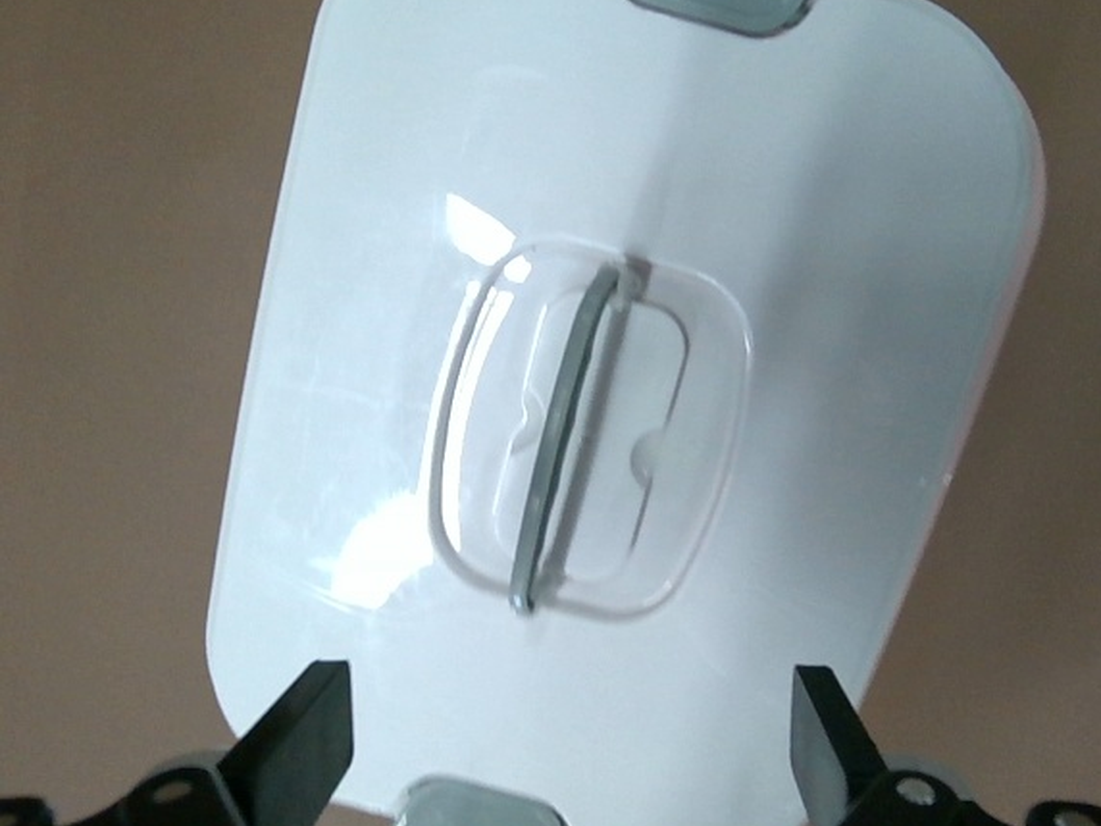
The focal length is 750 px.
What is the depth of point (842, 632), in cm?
27.9
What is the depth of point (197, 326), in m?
0.385
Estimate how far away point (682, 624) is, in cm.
27.7
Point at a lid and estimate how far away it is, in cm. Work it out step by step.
Pixel: (640, 289)
Endpoints: (252, 343), (951, 469)
Size in pixels = sqrt((951 - 252)^2 + (469 - 343)^2) = 710 px
Actual size ≈ 25.8 cm
Distance = focal length * actual size / size in pixels = 750 * 25.8 / 710 = 27.3 cm
